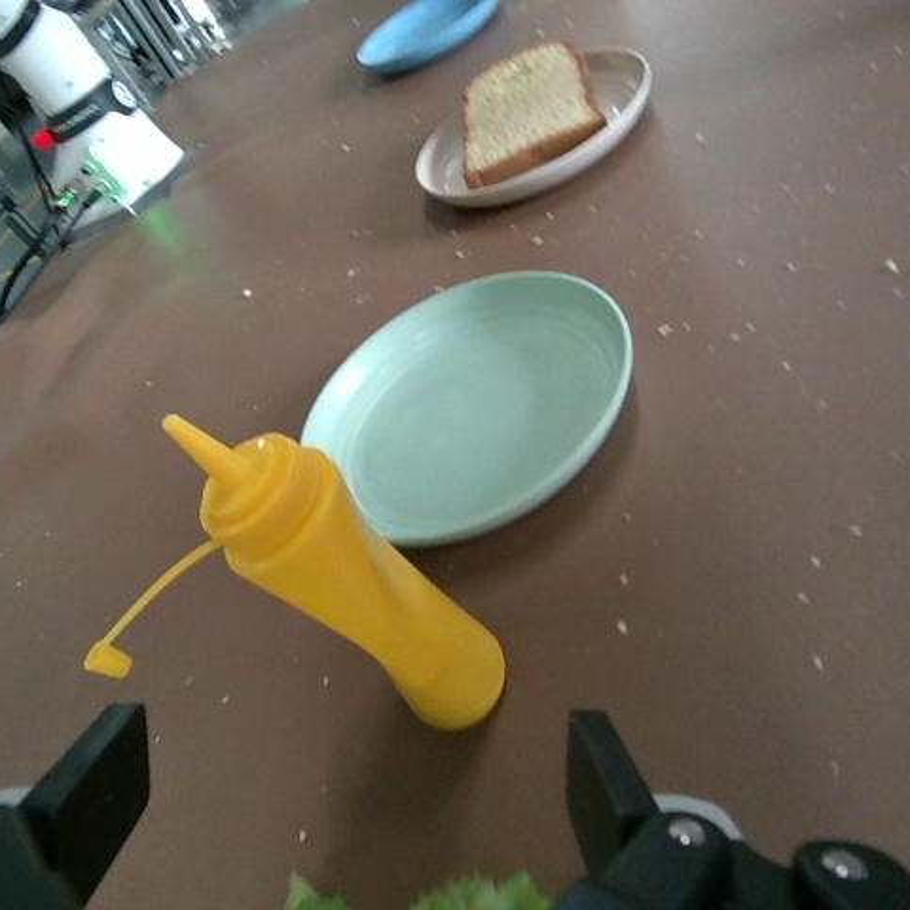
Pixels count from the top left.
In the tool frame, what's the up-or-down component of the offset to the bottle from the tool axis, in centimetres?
3.1 centimetres up.
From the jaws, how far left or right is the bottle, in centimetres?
2.5 centimetres to the left.
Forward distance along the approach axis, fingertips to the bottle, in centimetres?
5.9 centimetres.
